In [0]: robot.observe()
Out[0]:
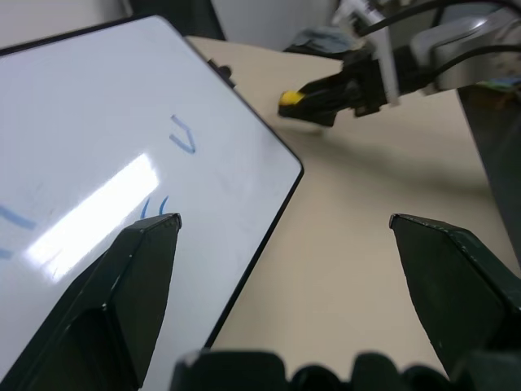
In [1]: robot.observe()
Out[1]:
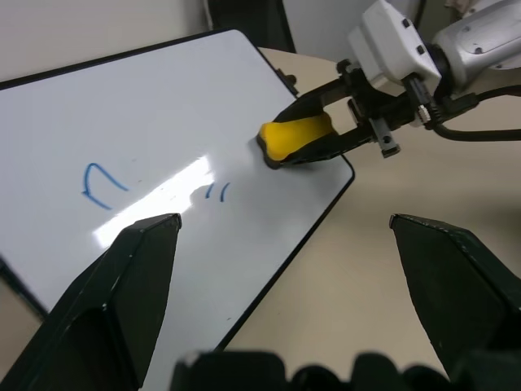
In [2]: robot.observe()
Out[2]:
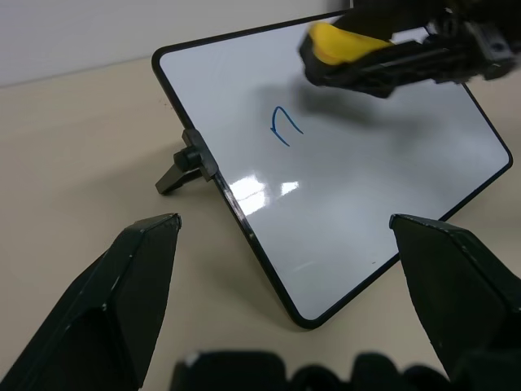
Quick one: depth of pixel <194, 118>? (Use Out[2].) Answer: 7.9 inches
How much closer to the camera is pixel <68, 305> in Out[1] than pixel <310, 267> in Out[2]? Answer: 5.6 inches
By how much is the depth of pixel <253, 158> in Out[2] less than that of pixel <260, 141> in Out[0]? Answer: 3.0 inches
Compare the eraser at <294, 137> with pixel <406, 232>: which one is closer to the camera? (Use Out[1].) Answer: pixel <406, 232>
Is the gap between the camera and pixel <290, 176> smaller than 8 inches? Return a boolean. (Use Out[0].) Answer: false
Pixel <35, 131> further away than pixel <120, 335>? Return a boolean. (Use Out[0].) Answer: true
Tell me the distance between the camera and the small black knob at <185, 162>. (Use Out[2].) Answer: 7.4 inches
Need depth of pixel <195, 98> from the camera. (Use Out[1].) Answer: 9.4 inches
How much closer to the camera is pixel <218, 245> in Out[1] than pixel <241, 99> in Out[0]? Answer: 3.4 inches
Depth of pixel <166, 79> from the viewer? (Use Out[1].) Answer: 9.1 inches
